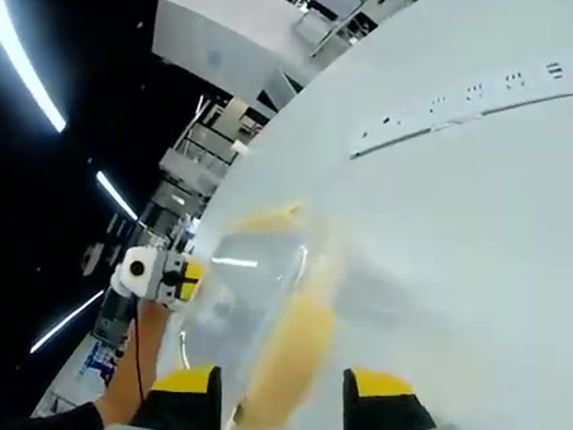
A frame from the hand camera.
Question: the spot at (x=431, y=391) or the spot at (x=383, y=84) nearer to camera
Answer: the spot at (x=431, y=391)

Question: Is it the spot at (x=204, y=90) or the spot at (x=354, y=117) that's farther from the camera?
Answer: the spot at (x=204, y=90)

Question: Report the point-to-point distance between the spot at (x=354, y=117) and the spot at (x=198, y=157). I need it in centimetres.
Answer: 611.8 cm

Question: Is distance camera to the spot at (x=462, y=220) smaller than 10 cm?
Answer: no

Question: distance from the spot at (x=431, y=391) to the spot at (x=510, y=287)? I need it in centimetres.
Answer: 6.7 cm

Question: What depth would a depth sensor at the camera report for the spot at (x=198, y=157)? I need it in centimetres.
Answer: 598.4 cm

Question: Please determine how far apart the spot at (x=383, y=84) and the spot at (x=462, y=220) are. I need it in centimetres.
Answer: 30.9 cm

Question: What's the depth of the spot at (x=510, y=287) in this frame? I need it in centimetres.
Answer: 9.5 cm

